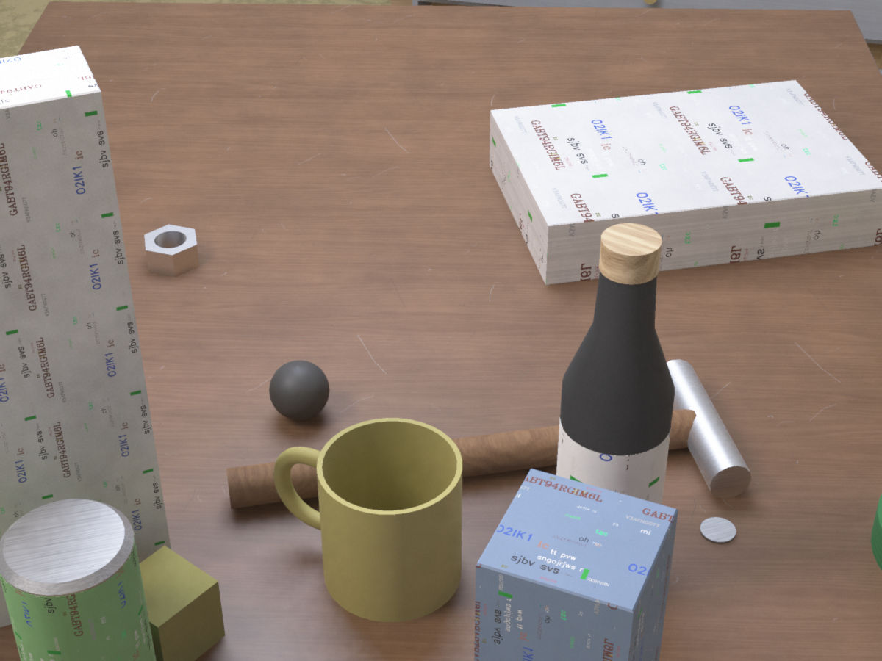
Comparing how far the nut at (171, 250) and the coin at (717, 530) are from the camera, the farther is the nut.
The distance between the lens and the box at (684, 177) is 112.7 centimeters.
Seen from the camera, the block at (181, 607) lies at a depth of 78.1 centimeters.
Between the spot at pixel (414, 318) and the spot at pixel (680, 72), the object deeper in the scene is the spot at pixel (680, 72).
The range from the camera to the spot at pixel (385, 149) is 127.3 centimeters.
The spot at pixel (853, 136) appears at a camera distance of 129.0 centimeters.
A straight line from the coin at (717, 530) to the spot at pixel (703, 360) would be 17.4 centimeters long.
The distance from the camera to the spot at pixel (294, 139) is 128.7 centimeters.
